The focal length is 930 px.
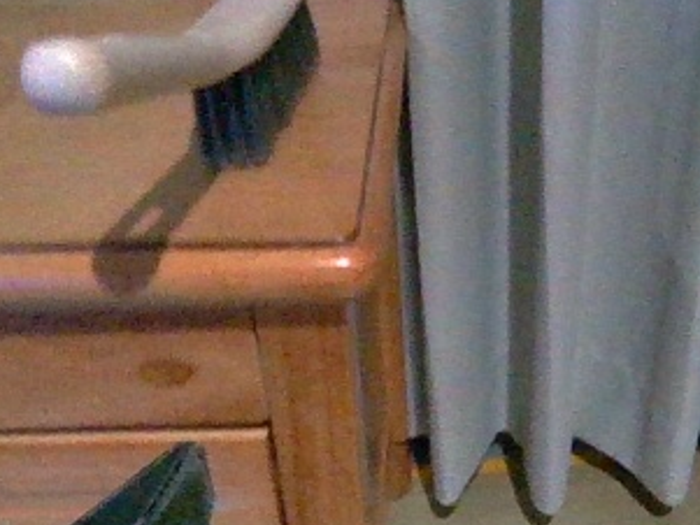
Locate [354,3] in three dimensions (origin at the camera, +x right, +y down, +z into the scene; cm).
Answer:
(0.5, -18.8, 68.1)

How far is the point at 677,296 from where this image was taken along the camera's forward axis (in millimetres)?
806

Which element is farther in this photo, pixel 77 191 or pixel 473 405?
pixel 473 405

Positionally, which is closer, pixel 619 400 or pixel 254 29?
pixel 254 29

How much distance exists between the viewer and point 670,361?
845 millimetres

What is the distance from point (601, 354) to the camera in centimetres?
89.2

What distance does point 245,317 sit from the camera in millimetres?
414

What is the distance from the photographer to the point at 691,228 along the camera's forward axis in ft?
2.506

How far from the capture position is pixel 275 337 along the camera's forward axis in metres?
0.413

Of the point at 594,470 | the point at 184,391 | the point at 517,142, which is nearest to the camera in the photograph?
the point at 184,391

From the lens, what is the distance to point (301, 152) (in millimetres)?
463

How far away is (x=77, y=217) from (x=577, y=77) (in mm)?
403

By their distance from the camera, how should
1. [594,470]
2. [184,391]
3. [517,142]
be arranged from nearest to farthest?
[184,391]
[517,142]
[594,470]

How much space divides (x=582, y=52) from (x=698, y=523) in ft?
1.988

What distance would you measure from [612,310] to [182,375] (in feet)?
1.791

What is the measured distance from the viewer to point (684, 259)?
0.781m

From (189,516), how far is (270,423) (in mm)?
344

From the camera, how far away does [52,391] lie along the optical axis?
43.4 cm

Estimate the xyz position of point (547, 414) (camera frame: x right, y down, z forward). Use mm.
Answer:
(188, 146, 866)

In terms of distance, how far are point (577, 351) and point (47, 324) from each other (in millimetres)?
588

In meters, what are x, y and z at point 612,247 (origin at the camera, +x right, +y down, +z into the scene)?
(0.241, -0.014, 0.830)

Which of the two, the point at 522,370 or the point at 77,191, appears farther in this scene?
the point at 522,370

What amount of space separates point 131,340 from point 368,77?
0.220 m
